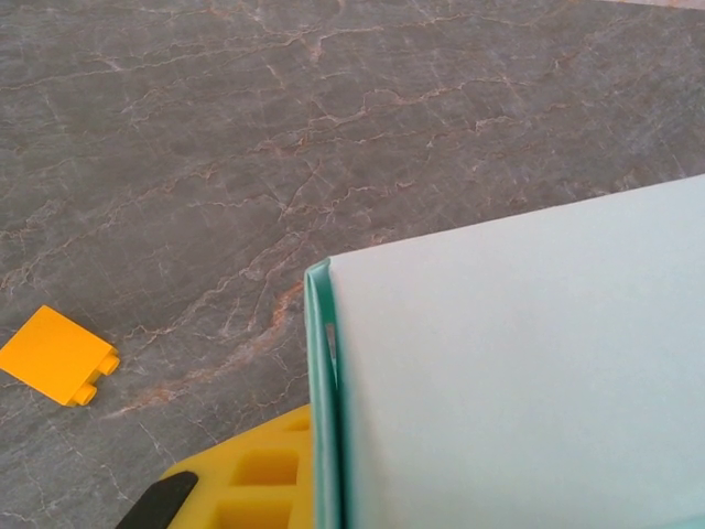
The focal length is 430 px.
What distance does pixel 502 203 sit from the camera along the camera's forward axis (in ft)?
1.054

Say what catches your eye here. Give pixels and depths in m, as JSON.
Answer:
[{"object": "box", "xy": [518, 376], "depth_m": 0.048}, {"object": "small orange block", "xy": [54, 355], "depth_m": 0.198}, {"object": "table", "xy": [221, 132], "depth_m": 0.279}]

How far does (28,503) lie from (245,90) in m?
0.257

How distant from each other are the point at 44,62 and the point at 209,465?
0.301 meters

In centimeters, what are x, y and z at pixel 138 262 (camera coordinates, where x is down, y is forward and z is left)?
(-0.1, 23.7, 11.5)

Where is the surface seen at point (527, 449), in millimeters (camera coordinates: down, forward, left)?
(19, 44, -18)

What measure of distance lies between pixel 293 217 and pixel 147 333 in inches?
4.22

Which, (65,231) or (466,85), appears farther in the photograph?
(466,85)

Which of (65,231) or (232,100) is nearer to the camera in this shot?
(65,231)

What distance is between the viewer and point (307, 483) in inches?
2.42

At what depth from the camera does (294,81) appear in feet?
1.014

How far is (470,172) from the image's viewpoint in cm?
32.3

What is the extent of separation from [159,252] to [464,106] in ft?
0.834

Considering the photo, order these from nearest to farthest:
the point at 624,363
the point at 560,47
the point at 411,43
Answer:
the point at 624,363 < the point at 411,43 < the point at 560,47

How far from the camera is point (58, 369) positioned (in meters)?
0.197

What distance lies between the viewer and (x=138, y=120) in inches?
10.49

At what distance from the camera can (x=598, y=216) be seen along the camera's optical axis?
0.061 metres

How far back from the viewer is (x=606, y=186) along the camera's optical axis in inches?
14.05
